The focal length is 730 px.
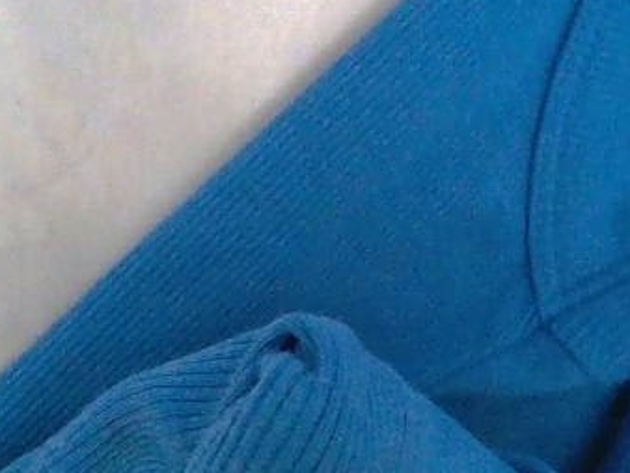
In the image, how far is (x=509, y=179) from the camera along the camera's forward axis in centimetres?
15.1

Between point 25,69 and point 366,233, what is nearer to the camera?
point 25,69

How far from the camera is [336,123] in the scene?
0.447ft

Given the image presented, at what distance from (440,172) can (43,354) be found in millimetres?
83

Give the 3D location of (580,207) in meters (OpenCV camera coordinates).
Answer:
(0.056, -0.006, 0.156)

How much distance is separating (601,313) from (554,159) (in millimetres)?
38

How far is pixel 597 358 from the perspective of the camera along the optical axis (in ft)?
0.544

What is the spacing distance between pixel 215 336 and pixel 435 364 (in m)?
0.050

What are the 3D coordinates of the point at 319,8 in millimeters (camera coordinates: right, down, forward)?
(1, -40, 131)

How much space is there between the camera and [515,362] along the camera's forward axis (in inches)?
6.46

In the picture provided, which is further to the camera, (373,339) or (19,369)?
(373,339)

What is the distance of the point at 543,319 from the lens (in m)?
0.162

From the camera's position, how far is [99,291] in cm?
13.3

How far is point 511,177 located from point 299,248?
0.151 ft

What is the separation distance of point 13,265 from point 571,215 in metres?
0.112

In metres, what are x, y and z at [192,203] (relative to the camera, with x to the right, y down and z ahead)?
(-0.022, -0.006, 0.133)

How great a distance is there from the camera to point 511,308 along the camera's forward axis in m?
0.160

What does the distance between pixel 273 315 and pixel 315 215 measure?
0.84 inches

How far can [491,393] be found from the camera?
0.546ft

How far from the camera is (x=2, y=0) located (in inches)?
4.59

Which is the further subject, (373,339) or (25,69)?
(373,339)
